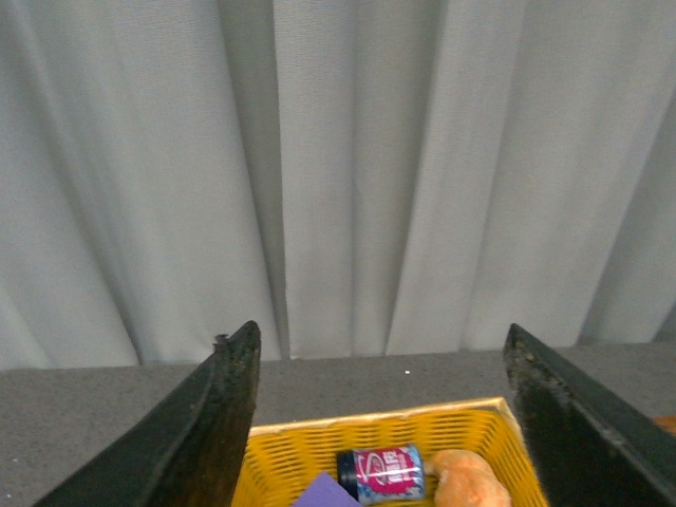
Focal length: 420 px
<question>At what distance from the camera does pixel (543, 104) appear?</question>
<answer>approximately 15.5 inches</answer>
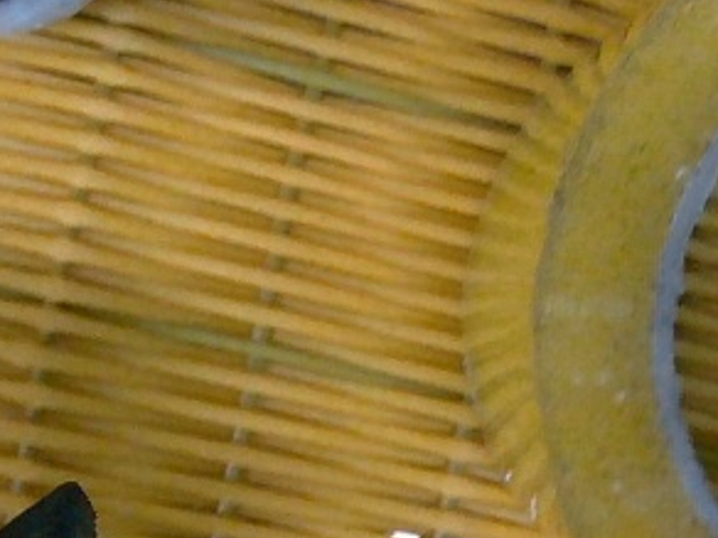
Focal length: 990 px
<question>At what distance from the camera does pixel (355, 308) appear?</question>
<answer>approximately 6.2 inches</answer>
